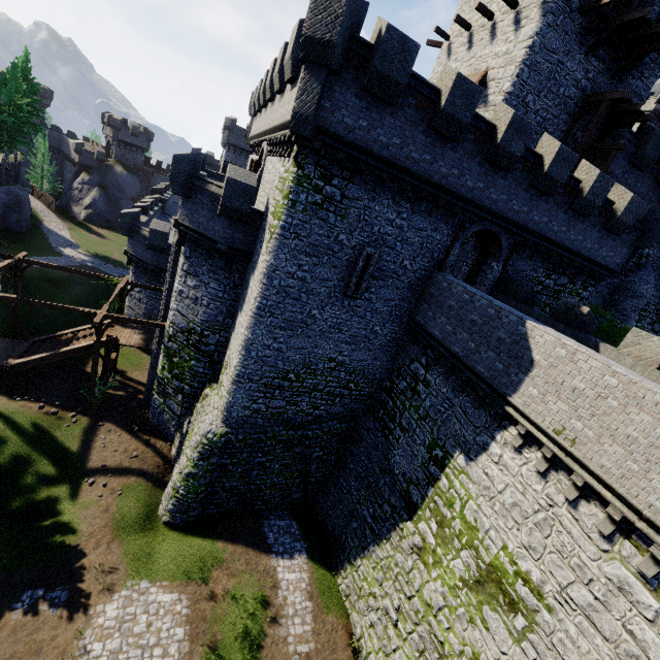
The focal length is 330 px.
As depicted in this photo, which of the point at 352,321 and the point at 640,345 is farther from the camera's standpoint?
the point at 352,321

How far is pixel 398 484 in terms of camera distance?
16031 mm

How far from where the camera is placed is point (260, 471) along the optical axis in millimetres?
18047

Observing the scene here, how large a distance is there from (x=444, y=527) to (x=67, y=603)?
15.2 meters

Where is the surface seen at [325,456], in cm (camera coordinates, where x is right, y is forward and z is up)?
(-27, 1895, -726)

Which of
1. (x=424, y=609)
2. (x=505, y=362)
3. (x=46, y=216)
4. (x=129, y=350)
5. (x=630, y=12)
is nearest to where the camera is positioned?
(x=505, y=362)

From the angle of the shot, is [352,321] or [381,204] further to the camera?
[352,321]

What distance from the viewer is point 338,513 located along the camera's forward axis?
1844 centimetres

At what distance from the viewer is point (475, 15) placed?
70.9ft

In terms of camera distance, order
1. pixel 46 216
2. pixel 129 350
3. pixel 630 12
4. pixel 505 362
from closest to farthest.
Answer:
pixel 505 362
pixel 630 12
pixel 129 350
pixel 46 216

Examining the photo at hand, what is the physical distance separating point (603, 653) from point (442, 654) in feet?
19.0

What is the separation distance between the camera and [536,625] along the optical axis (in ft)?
31.7

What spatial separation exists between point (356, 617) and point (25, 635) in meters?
12.9

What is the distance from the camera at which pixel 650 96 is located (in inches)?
2106

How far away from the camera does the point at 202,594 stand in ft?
47.9

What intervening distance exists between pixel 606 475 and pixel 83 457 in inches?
922

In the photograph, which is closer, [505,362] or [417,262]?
[505,362]

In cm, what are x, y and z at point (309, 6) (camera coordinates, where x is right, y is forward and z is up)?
(-63, 1029, 1008)

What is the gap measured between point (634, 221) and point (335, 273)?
1628cm

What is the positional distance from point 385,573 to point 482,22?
32.0 m

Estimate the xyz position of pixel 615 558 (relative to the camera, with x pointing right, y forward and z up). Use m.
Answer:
(7.24, 8.38, -5.80)

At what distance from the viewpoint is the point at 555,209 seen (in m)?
16.2

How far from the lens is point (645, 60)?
63.6 feet
